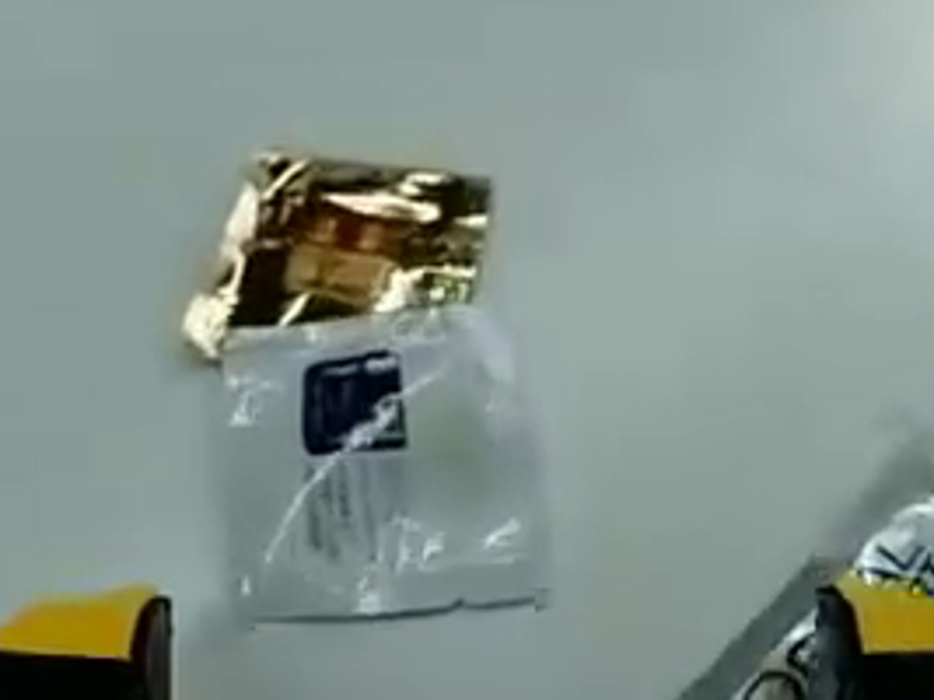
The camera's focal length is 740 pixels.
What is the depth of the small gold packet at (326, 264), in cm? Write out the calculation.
Physical size ~ 6.4 cm
Endpoints: (219, 253), (472, 280)
Size in the image = sqrt((472 - 219)**2 + (280 - 253)**2) = 254 px
Depth = focal length * physical size / size in the image = 740 * 6.4 / 254 = 18.6 cm
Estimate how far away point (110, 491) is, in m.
0.141
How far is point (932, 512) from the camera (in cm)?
14.2
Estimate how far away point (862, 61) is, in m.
0.235
